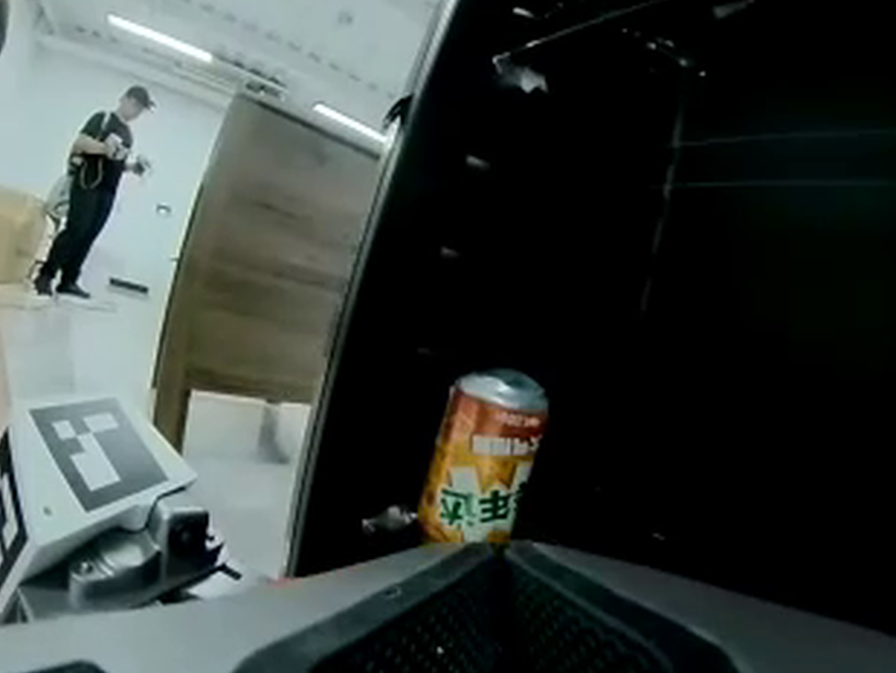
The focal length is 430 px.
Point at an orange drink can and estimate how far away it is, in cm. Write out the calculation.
Pixel: (488, 453)
Edges: (437, 445), (529, 472)
Apparent size = √((529 − 437)² + (472 − 445)²) = 96 px
True size ≈ 5.6 cm
Distance = focal length × true size ÷ apparent size = 430 × 5.6 ÷ 96 = 25.1 cm
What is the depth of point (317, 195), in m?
0.834
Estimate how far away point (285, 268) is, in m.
0.809
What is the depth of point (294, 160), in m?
0.790
